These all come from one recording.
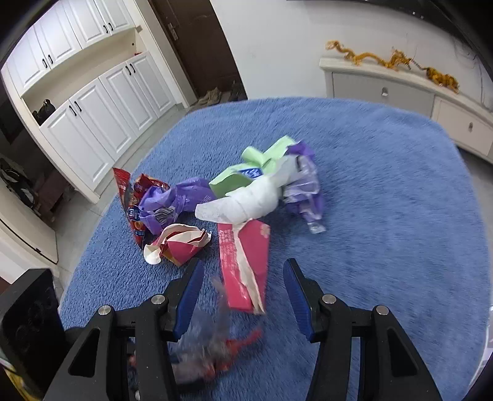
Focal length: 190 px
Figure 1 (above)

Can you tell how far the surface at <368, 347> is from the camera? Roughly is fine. About 5 centimeters
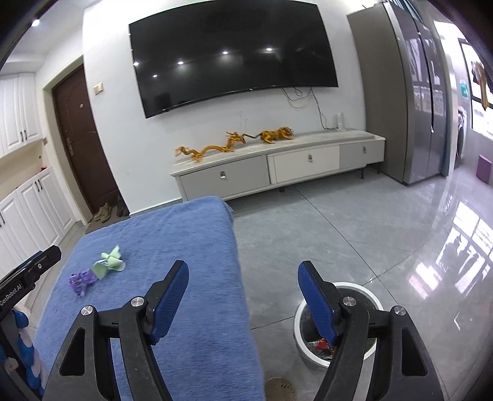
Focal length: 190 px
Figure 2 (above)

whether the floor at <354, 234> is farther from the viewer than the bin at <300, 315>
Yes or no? Yes
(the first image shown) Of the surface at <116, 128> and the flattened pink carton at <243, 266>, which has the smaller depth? The flattened pink carton at <243, 266>
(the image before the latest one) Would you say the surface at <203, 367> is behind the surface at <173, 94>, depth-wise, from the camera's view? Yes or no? No
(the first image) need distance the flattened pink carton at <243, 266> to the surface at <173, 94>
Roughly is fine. About 244 centimeters
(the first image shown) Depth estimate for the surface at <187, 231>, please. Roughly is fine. About 16 centimeters
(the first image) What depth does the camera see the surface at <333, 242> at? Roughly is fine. About 14 centimeters
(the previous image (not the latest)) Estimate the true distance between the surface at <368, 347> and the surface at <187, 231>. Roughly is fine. About 15 centimeters
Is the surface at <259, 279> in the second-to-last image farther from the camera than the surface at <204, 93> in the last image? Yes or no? No
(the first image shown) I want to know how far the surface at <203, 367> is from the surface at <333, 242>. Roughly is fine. About 14 centimeters
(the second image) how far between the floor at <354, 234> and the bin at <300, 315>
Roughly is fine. About 75 centimeters
